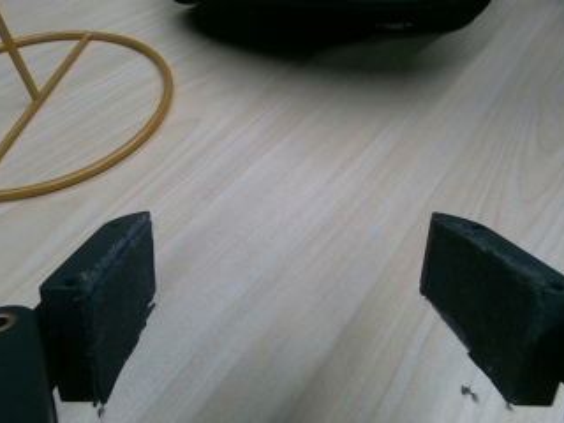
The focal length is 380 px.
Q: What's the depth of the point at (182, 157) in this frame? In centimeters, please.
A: I'd estimate 20.3 centimeters.
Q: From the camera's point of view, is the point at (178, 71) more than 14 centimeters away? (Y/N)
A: Y.
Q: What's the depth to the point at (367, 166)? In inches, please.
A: Maybe 8.2 inches.
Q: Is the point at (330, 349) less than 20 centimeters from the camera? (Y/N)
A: Y.
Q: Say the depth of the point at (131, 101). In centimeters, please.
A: The camera is 22.8 centimeters from the point at (131, 101).
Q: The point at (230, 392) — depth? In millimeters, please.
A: 133 millimeters, roughly.
